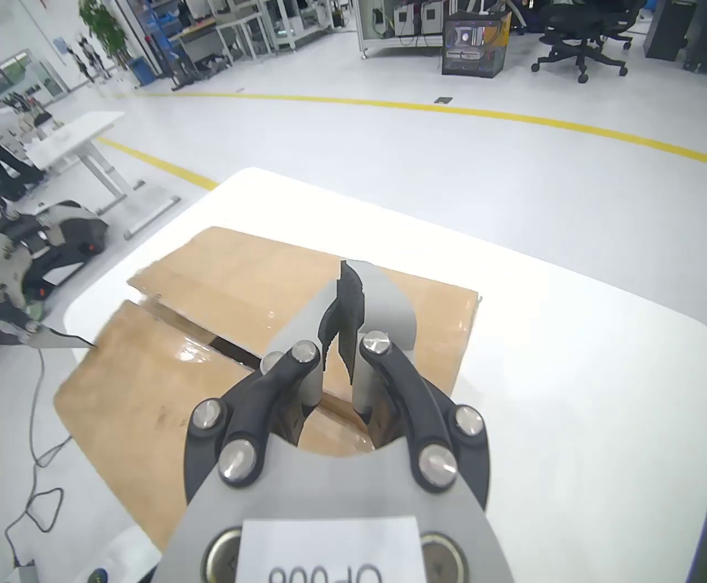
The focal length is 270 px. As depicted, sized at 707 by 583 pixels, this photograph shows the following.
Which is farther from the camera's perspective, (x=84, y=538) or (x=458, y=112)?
(x=458, y=112)

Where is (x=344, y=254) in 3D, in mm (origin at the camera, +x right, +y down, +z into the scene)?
(3, -50, 471)

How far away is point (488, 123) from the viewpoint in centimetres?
167.8

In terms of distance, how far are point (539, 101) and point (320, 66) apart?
256.7 centimetres

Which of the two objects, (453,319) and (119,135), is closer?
(453,319)

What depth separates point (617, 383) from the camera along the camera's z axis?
0.27m

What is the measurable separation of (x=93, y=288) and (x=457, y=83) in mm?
2748

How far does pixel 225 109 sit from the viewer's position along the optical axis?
9.649 feet

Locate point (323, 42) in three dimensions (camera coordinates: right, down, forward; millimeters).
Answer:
(-275, -3648, 3813)

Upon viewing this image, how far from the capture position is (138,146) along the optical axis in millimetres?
2893

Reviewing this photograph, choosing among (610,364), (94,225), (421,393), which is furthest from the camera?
(94,225)

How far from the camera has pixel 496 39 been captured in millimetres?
1910

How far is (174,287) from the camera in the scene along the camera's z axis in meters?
0.27

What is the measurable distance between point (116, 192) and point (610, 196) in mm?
3314

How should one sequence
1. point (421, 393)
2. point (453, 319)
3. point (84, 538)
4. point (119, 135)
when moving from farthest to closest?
point (119, 135) → point (84, 538) → point (453, 319) → point (421, 393)

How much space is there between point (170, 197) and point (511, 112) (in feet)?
8.32

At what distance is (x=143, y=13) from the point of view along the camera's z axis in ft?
13.11

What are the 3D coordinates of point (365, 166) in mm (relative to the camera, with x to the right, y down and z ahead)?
(147, -752, 1694)

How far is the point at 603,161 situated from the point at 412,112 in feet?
4.22

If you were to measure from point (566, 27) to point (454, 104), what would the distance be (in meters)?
1.07

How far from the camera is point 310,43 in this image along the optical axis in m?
3.95

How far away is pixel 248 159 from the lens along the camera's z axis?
6.871 ft

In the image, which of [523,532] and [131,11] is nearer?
[523,532]
